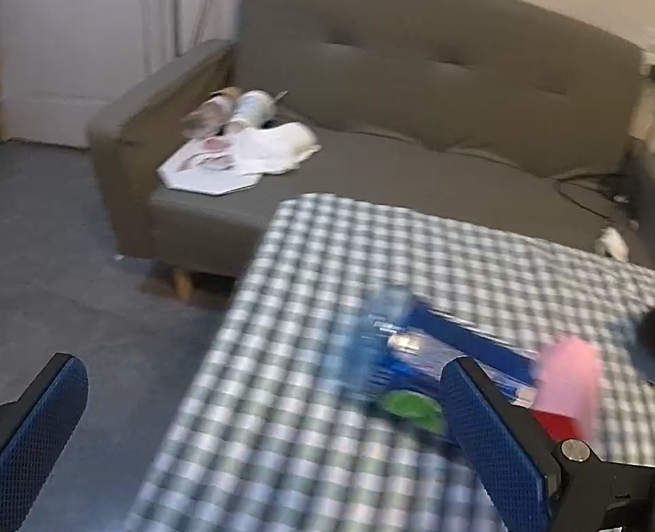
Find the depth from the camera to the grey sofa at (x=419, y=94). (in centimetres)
103.3 cm
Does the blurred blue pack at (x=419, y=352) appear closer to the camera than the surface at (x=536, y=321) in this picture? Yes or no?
yes
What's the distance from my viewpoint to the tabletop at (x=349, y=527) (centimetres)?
19.7 cm
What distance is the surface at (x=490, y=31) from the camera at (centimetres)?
93.0 cm
